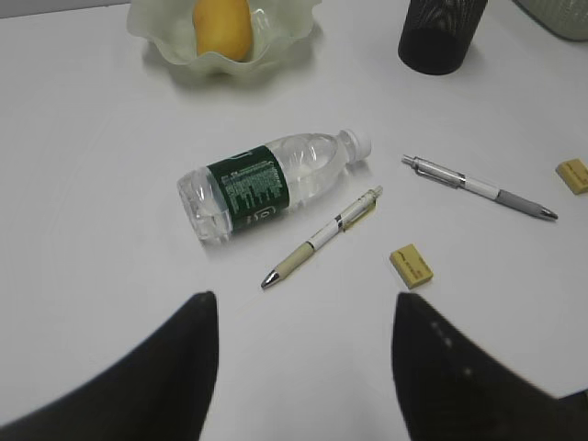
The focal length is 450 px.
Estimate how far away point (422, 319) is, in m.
0.100
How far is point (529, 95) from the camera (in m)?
0.511
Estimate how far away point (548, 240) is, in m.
0.402
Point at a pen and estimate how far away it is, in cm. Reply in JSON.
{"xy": [322, 237], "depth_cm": 38.9}
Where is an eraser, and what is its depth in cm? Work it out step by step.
Location: (412, 266)
Endpoints: (399, 249), (422, 283)
Size in the image = sqrt((422 - 399)^2 + (283 - 249)^2) = 41 px
Real size ≈ 3.4 cm
Distance from the camera = focal length * real size / size in the image = 450 * 3.4 / 41 = 37.3 cm
